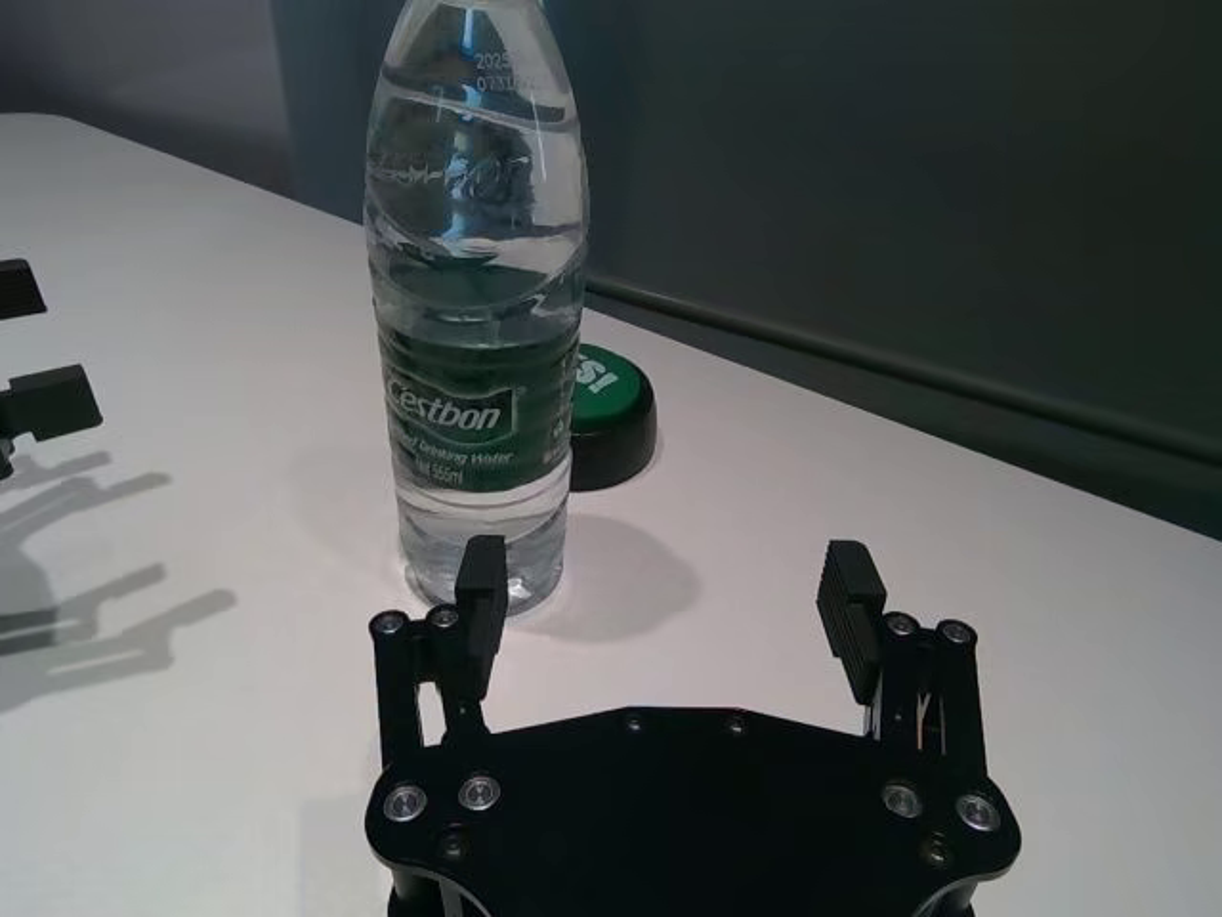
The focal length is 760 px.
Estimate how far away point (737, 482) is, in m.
0.397
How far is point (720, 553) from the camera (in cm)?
35.2
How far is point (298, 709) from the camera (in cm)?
26.8
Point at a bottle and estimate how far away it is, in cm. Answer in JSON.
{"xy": [480, 325], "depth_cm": 21.5}
